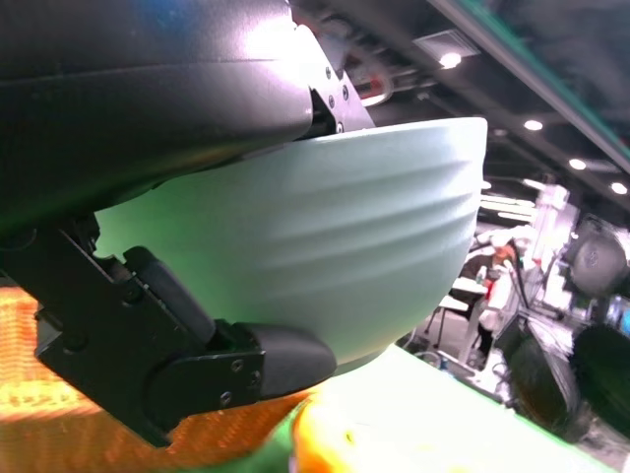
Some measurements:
### Guess how far the spot at (395, 374) is from the lens.
a) 9.1 inches
b) 15.6 inches
c) 26.7 inches
d) 5.3 inches
c) 26.7 inches

### How far off is the spot at (400, 359) from whoever took this picture?
a) 30.6 inches
b) 82.1 inches
c) 50.1 inches
a) 30.6 inches

### The spot at (185, 90) is how far from the spot at (150, 286)?
a) 1.0 inches
b) 0.6 inches
c) 1.4 inches
d) 0.4 inches
c) 1.4 inches

